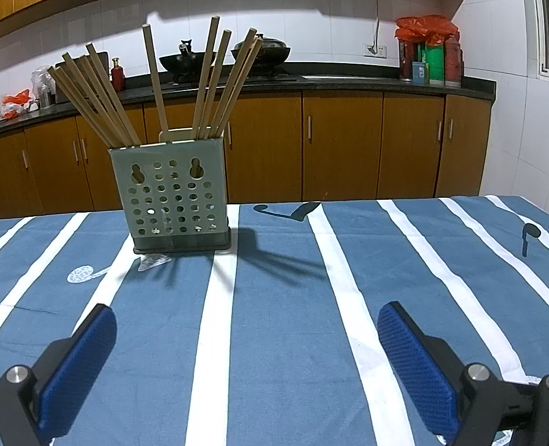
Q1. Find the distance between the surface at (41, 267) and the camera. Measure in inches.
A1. It's about 13.6 inches away.

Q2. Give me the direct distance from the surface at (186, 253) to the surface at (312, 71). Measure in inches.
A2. Around 71.0 inches, point to point.

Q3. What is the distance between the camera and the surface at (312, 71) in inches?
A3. Depth: 72.7 inches.

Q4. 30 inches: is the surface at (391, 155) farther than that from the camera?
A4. Yes.

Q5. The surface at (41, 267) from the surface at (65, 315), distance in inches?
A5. Somewhere around 5.0 inches.

